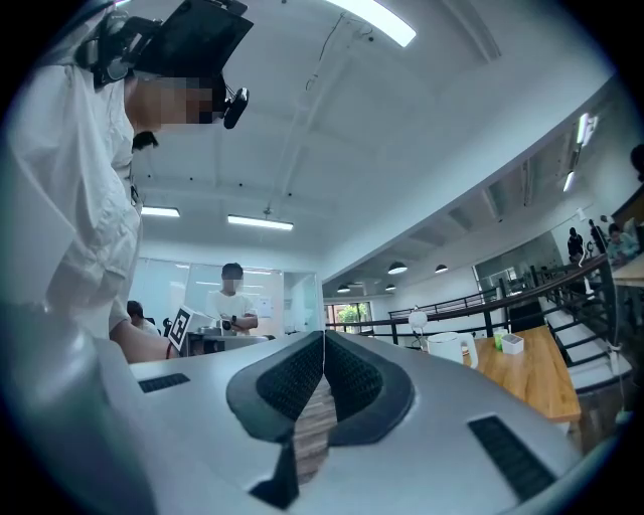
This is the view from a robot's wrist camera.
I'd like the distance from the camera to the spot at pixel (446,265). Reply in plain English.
Close to 5.66 meters.
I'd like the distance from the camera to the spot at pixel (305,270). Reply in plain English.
Close to 4.06 meters.
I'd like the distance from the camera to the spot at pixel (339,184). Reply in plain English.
Close to 3.17 meters.
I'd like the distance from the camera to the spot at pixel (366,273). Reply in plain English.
Close to 7.04 meters.
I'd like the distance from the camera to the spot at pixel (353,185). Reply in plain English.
Close to 3.18 meters.
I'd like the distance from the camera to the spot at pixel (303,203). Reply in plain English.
Close to 3.53 meters.
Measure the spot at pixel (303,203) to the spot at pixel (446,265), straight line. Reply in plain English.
Roughly 6.56 meters in a straight line.
